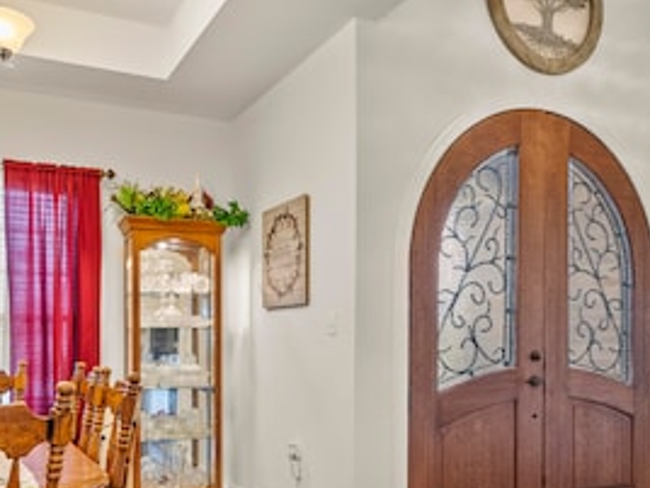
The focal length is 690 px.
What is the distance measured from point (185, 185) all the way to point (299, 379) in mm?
1742

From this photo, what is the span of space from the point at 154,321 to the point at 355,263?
5.41ft

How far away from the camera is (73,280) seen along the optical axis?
14.1 feet

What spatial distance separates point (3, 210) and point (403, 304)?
2528 millimetres

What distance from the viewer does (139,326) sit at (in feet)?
14.2

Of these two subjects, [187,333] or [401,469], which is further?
[187,333]

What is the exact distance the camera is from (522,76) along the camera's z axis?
13.2 ft

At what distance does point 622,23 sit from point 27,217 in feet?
12.4

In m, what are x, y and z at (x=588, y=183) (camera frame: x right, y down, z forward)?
(1.53, -0.33, 4.21)

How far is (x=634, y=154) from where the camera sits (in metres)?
4.37

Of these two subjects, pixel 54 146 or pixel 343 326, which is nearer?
pixel 343 326

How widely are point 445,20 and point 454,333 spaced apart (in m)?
1.63

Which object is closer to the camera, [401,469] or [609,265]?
[401,469]

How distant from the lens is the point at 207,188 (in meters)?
4.95

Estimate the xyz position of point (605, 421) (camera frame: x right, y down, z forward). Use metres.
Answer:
(1.63, 1.05, 4.03)

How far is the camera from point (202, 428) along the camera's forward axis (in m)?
4.42

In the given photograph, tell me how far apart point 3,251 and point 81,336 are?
0.69m

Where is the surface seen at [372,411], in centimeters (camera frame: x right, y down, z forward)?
(23, 84, 336)

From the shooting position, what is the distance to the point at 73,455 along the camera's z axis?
2220 millimetres

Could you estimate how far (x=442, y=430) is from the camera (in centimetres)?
351

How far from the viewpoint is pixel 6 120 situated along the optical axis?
4.37 metres
